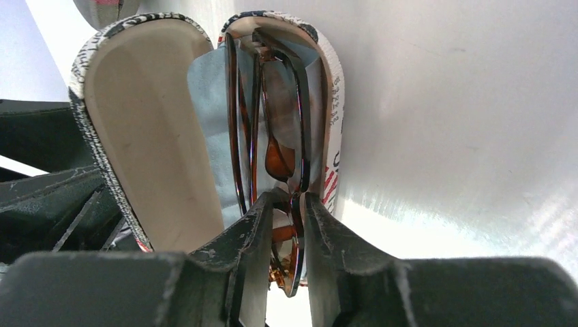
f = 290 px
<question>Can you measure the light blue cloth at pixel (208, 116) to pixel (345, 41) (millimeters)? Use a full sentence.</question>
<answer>The straight-line distance between the light blue cloth at pixel (208, 116) and pixel (345, 41) is 66 millimeters.</answer>
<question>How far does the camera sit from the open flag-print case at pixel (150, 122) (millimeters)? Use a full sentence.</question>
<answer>From the lens, the open flag-print case at pixel (150, 122) is about 121 millimeters away.</answer>
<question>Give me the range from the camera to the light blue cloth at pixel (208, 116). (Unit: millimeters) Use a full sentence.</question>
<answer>Looking through the camera, the light blue cloth at pixel (208, 116) is about 131 millimeters away.</answer>
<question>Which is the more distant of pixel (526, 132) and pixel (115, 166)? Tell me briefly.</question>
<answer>For pixel (526, 132) versus pixel (115, 166), the deeper object is pixel (115, 166).</answer>
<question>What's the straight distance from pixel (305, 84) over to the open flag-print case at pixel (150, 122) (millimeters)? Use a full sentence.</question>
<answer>The vector from pixel (305, 84) to the open flag-print case at pixel (150, 122) has a length of 67 millimeters.</answer>
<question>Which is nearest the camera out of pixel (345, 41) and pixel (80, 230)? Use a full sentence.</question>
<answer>Between pixel (345, 41) and pixel (80, 230), the lens is nearest to pixel (345, 41).</answer>
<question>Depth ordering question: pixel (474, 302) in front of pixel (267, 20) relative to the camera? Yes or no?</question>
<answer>Yes.</answer>
